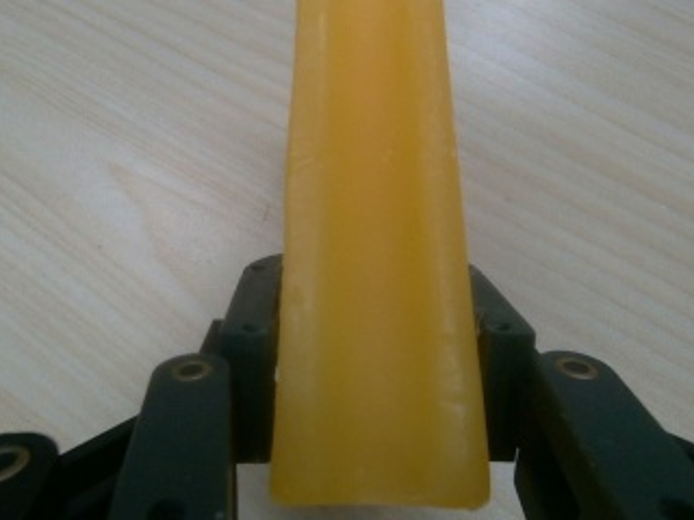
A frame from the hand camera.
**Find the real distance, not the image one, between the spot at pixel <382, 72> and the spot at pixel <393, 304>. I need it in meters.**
0.043 m

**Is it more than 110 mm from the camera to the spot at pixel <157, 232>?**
Yes

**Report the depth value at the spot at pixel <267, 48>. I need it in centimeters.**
17.2 cm

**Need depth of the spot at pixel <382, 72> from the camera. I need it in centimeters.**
8.7 cm

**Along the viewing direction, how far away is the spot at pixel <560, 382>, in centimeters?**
6.9 cm

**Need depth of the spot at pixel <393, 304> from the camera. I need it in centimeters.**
7.3 cm

